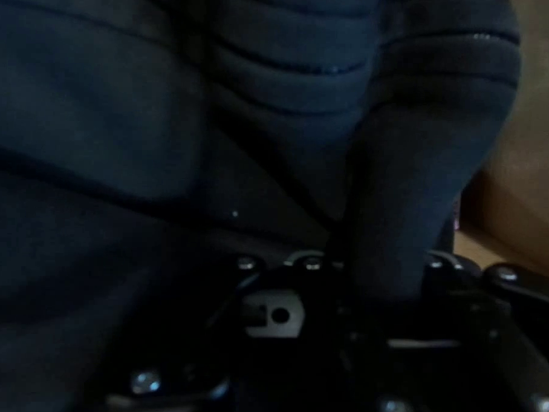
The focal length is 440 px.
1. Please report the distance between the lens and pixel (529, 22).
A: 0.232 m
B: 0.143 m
A: 0.232 m
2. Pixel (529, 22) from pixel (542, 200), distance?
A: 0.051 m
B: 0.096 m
B: 0.096 m
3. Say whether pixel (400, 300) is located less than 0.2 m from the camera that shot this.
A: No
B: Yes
B: Yes
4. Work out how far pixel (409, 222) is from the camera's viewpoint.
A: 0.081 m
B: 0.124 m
B: 0.124 m
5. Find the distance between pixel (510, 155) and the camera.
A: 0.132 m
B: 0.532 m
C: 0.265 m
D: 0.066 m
C: 0.265 m
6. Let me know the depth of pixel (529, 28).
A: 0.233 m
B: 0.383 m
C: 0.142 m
A: 0.233 m
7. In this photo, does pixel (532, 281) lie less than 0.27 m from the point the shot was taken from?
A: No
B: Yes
B: Yes
